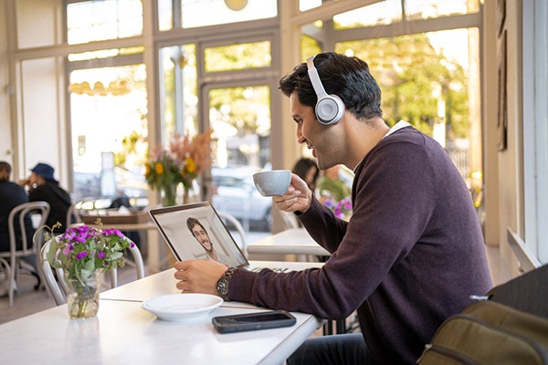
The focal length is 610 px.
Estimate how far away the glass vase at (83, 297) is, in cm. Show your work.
Edges: (82, 270), (82, 318)
Physical size ~ 11.1 cm
Size in the image = 318 - 270 = 48 px
Distance = focal length * physical size / size in the image = 610 * 11.1 / 48 = 141.1 cm
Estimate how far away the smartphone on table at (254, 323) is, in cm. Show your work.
Edges: (212, 325), (295, 317)
Physical size ~ 17.6 cm
Size in the image = sqrt((295 - 212)**2 + (325 - 317)**2) = 83 px
Distance = focal length * physical size / size in the image = 610 * 17.6 / 83 = 129.3 cm
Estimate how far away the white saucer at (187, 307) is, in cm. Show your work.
Edges: (143, 308), (223, 301)
Physical size ~ 18.8 cm
Size in the image = sqrt((223 - 143)**2 + (308 - 301)**2) = 80 px
Distance = focal length * physical size / size in the image = 610 * 18.8 / 80 = 143.3 cm
